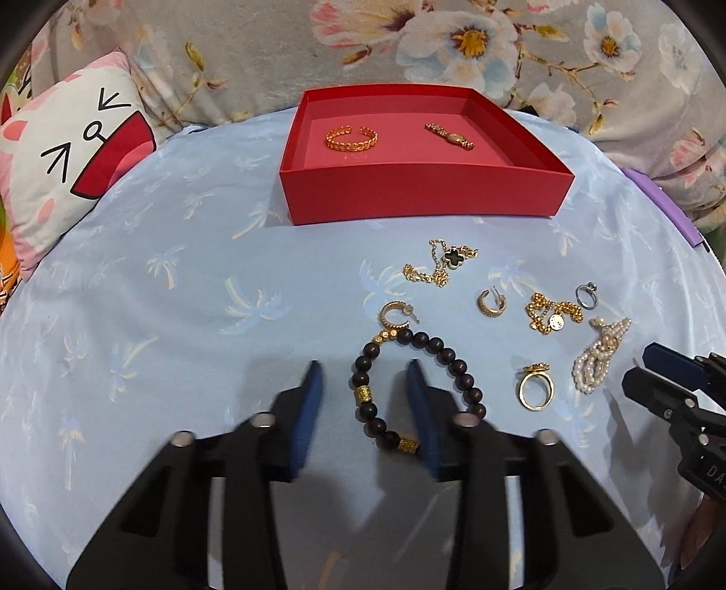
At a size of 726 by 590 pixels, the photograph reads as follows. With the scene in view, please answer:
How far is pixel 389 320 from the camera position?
0.149 meters

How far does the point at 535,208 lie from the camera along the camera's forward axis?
20.5 centimetres

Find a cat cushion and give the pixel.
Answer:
(77, 159)

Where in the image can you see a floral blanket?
(454, 46)

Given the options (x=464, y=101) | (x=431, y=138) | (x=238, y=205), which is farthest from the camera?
(x=464, y=101)

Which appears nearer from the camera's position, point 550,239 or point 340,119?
point 550,239

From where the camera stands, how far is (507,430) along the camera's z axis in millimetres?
107

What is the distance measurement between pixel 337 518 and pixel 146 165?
0.506 metres

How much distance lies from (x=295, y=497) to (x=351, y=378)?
0.062 meters

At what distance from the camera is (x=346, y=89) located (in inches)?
11.99

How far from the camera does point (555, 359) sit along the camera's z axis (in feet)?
0.423

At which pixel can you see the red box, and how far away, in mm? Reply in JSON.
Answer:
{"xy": [422, 191], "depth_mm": 188}

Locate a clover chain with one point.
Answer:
(439,270)

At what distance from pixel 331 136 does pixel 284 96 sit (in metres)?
0.236

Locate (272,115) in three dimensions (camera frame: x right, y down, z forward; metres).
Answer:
(-0.155, -0.306, 0.386)

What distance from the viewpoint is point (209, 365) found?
0.426 feet

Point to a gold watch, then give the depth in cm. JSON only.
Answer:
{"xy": [449, 135], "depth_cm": 28.4}

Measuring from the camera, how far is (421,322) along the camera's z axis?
0.487 ft

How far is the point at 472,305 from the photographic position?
0.510ft

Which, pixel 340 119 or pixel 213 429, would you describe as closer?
pixel 213 429

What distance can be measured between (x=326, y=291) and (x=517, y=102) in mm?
559

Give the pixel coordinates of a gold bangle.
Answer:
[352,137]

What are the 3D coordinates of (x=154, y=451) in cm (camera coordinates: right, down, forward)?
(-10.6, 8.0, 9.4)
